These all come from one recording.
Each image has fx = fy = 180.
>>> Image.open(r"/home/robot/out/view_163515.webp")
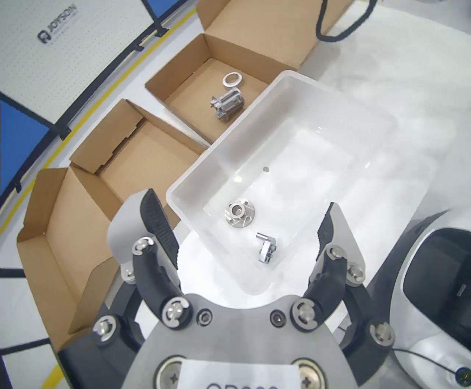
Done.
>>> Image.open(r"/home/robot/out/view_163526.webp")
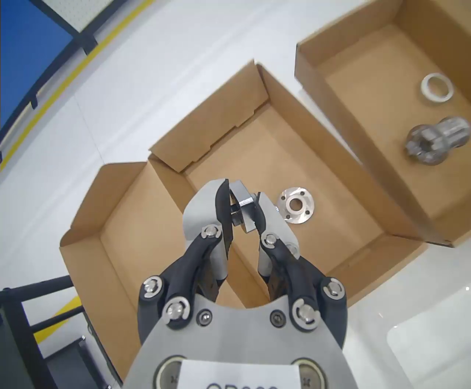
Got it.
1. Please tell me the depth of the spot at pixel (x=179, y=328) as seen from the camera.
~5.9cm
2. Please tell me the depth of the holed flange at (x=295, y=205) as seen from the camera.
~27.3cm
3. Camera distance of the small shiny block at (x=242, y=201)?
~11.9cm
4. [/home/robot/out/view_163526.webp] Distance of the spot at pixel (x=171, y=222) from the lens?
~25.8cm
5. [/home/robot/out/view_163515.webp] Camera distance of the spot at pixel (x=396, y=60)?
~33.4cm
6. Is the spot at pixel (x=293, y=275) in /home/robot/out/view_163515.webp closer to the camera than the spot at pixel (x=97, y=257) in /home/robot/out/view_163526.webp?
yes
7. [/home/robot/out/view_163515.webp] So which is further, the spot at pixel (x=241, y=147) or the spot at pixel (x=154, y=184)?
the spot at pixel (x=154, y=184)
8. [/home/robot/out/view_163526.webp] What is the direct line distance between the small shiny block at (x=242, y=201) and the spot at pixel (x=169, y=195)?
~16.8cm
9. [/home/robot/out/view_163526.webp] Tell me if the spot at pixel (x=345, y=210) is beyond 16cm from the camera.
yes
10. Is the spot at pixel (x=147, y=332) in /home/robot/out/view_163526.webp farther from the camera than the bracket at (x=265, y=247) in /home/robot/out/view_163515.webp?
no
